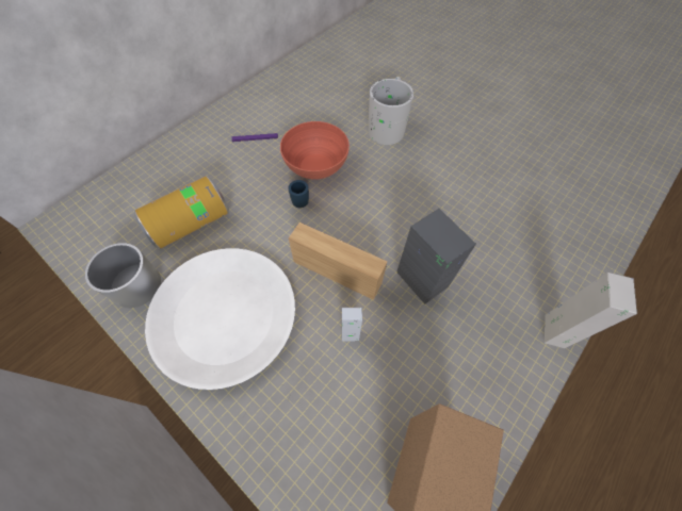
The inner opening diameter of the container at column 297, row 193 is 2.4 cm.
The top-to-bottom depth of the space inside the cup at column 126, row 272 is 5.4 cm.
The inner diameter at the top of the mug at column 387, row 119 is 6.7 cm.
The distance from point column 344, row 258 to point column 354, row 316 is 9.1 cm.
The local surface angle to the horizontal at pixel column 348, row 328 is 90°.
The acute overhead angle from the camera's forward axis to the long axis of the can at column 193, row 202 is 54°.
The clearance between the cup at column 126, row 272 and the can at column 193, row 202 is 2.1 cm.
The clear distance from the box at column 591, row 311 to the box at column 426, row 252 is 13.8 cm.
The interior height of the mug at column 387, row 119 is 8.1 cm.
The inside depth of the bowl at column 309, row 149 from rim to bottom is 4.8 cm.
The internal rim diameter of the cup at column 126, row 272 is 6.7 cm.
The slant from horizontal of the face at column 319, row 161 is 0°.
